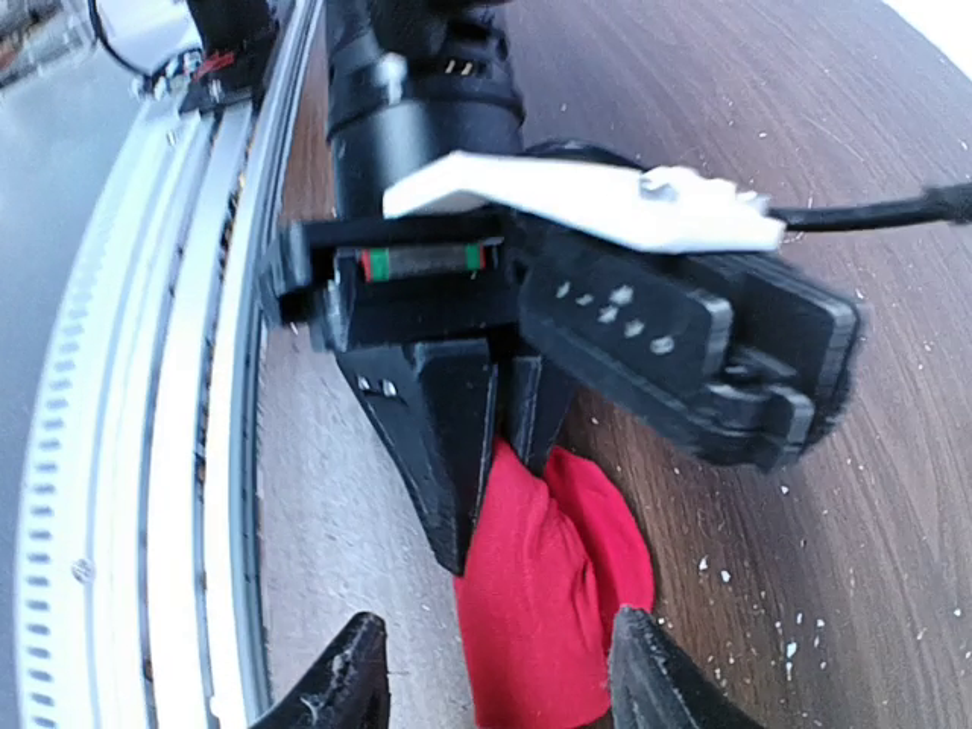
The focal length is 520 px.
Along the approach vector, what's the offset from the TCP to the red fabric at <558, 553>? 38 millimetres along the approach axis.
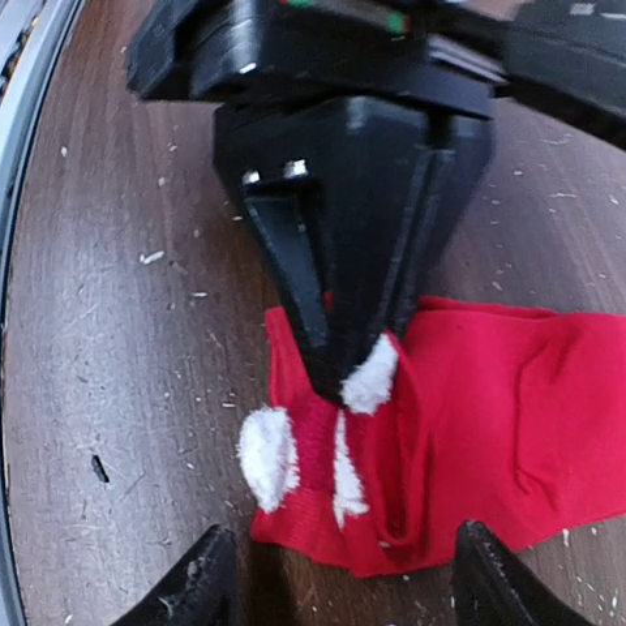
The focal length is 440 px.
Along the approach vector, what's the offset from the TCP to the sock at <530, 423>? 48 millimetres along the approach axis.
